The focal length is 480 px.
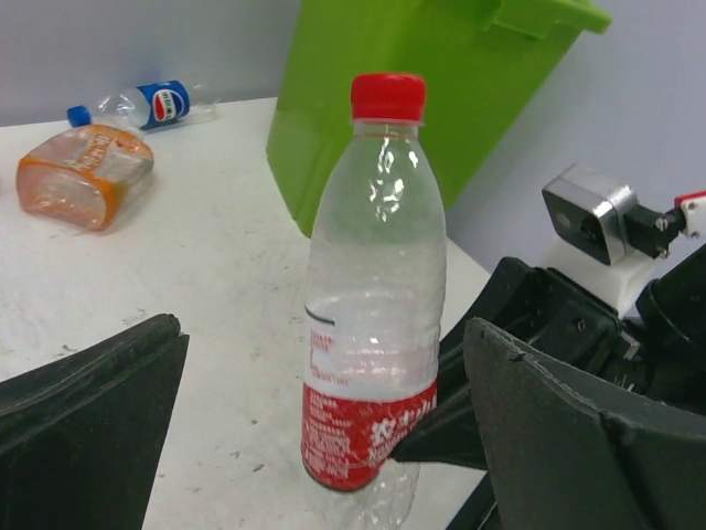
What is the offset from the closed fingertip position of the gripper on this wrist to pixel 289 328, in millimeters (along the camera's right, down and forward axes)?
(-64, 55, 404)

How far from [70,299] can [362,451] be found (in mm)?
387

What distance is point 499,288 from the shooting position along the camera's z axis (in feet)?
0.905

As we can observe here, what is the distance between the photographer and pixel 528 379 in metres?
0.098

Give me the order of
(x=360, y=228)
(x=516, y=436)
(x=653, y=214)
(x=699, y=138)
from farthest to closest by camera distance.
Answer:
(x=699, y=138), (x=653, y=214), (x=360, y=228), (x=516, y=436)

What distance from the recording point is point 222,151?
741 mm

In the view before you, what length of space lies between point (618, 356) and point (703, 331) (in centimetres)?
6.2

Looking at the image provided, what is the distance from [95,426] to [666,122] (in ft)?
2.401

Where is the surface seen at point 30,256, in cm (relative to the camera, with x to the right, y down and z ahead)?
(-33.8, -0.9, 48.4)

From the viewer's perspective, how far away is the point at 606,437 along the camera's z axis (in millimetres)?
70

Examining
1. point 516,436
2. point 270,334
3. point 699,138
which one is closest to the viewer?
point 516,436

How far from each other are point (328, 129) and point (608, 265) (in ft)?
1.357

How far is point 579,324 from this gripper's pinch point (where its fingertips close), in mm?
150

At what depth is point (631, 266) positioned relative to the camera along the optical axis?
0.244m

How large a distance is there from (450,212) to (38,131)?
0.649 m

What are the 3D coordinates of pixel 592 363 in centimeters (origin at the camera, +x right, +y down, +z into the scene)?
(11.7, 4.8, 23.5)

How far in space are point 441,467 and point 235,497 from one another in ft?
0.718

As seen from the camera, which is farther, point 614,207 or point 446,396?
point 446,396

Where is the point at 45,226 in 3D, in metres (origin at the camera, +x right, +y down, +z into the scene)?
(-0.343, -0.043, 0.517)

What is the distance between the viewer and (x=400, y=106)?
19.5cm

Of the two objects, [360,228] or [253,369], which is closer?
[360,228]

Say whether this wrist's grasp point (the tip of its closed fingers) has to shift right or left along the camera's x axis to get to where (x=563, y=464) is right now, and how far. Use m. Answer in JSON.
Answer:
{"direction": "right", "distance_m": 0.047}

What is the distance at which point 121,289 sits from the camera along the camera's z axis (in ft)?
1.639

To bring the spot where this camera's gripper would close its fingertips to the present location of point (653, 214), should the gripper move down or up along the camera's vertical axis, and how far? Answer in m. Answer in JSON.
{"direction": "up", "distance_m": 0.042}

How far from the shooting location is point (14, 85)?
584 millimetres

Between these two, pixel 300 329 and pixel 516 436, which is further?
pixel 300 329

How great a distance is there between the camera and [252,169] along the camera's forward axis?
0.737m
